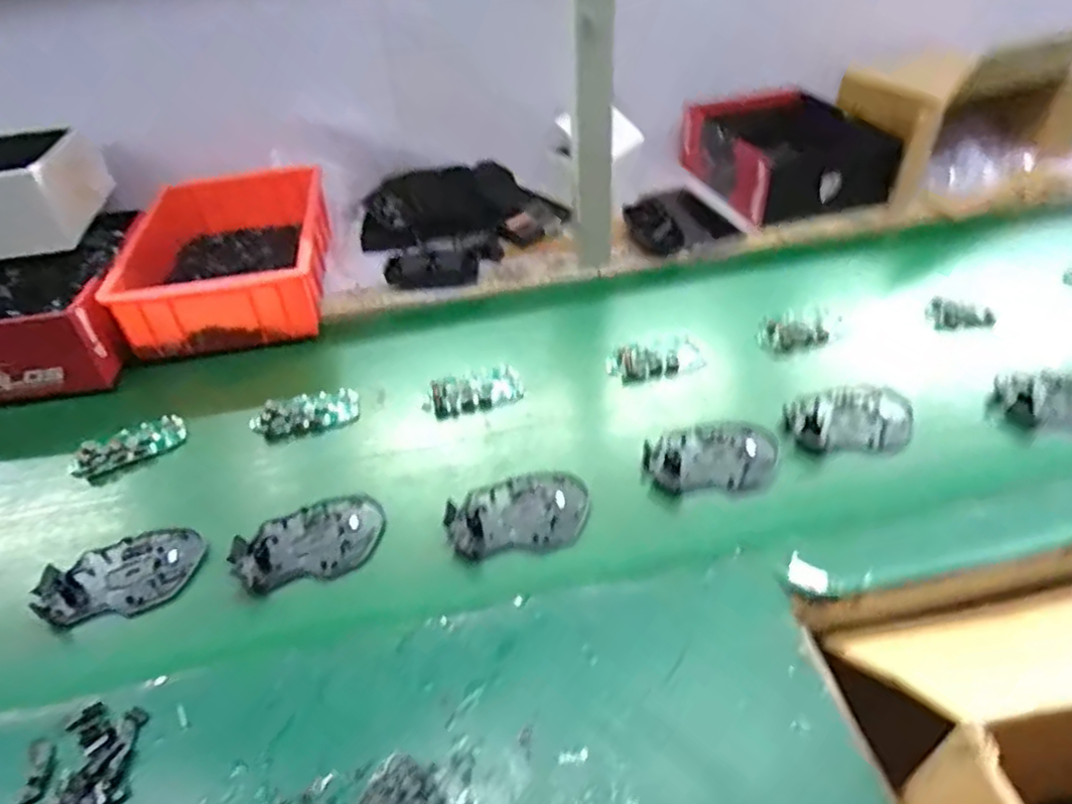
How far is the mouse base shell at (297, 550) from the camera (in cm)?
54.5
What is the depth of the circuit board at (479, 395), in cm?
67.0
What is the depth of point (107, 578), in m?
0.527
